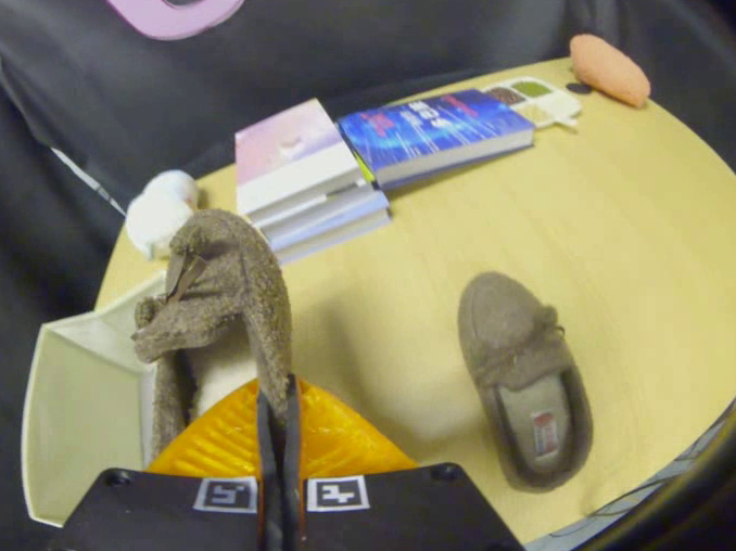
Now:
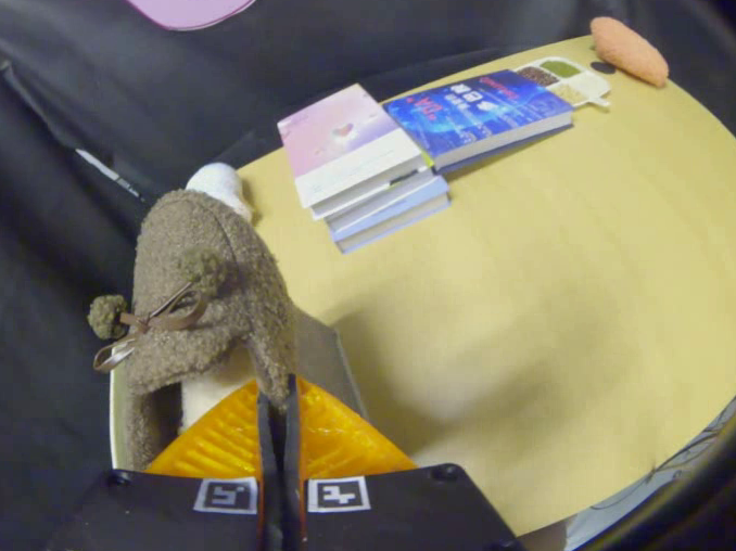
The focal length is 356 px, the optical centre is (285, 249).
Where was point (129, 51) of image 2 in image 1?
[110, 56]
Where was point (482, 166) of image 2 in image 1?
[430, 184]
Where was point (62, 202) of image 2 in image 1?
[30, 197]
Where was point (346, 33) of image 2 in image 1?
[319, 49]
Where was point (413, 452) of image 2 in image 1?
hidden
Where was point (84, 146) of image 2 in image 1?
[58, 145]
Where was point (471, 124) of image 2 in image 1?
[420, 140]
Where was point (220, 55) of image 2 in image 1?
[194, 66]
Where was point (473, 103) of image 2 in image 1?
[428, 120]
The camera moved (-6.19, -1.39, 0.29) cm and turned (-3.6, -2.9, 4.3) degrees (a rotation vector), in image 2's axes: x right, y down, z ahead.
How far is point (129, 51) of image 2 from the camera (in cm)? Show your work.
Same point in image 1: (110, 56)
Lens distortion: too large to triangulate
Depth by eye ≈ 57.2 cm
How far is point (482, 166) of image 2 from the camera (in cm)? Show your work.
Same point in image 1: (430, 184)
Lens distortion: too large to triangulate
Depth by eye ≈ 42.5 cm
